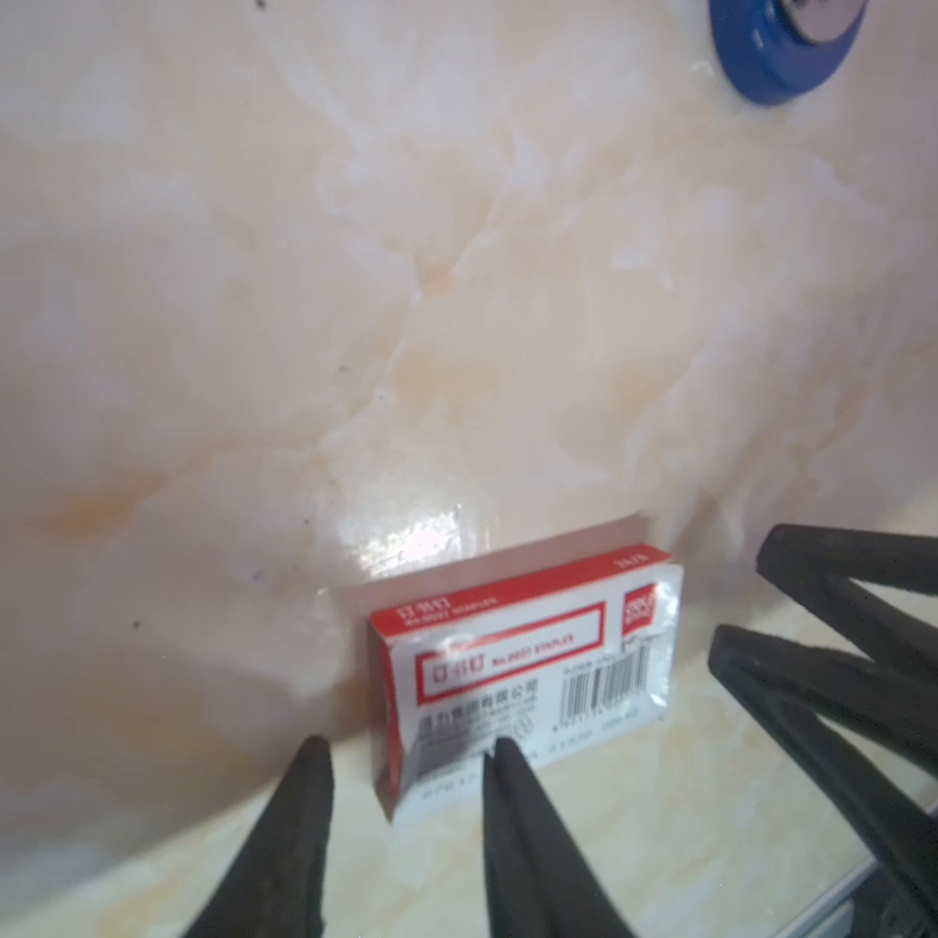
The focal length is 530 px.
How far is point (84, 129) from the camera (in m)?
0.066
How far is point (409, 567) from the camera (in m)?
0.101
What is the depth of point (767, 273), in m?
0.121
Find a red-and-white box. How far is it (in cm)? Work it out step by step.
Pixel: (537, 656)
Edges: (509, 579), (554, 758)
Size in the image = sqrt((554 - 509)^2 + (758 - 579)^2) = 185 px
True size: about 3.9 cm
Depth = focal length * true size / size in the image = 530 * 3.9 / 185 = 11.2 cm
